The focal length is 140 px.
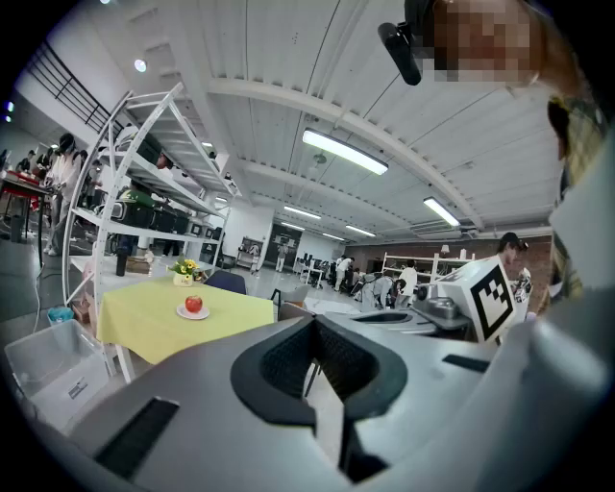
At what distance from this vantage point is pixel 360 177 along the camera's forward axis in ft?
8.652

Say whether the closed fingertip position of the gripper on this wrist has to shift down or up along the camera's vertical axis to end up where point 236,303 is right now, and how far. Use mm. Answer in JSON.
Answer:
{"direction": "down", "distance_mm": 315}

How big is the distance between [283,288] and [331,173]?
3347mm

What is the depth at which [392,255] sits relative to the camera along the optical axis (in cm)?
442.4

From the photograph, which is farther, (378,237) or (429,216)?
(378,237)

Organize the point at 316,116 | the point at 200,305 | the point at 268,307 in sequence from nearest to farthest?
the point at 200,305 < the point at 268,307 < the point at 316,116

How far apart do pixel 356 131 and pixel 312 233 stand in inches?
162.74

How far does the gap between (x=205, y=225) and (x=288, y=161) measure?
2.003 metres

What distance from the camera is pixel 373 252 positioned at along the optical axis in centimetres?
505.6

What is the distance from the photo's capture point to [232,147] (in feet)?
7.827

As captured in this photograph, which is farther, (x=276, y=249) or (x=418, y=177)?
(x=276, y=249)

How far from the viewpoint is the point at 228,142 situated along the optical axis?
216.2 cm

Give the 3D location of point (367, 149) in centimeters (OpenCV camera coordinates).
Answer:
(85.8, -142.1, 185.0)

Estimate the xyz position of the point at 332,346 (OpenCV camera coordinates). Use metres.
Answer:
(0.014, 0.063, 0.079)

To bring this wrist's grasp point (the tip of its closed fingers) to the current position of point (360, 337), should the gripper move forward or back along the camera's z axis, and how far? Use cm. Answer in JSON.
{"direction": "back", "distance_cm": 4.3}

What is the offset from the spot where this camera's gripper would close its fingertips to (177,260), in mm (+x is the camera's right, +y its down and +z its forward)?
(-838, 47, 614)

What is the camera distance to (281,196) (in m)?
4.713

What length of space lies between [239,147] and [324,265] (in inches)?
172.59

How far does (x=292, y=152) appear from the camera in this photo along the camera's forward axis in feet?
7.879

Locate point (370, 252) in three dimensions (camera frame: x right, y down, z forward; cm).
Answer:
(224.8, 27.2, 514.6)

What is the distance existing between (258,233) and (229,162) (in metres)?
3.083

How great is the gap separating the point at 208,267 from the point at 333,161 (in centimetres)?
279.9

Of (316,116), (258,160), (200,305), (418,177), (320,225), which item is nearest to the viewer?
(200,305)

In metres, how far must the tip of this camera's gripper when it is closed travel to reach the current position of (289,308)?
0.924

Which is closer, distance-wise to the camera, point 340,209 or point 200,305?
point 200,305

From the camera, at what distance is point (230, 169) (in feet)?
8.954

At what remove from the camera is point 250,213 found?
5.269 meters
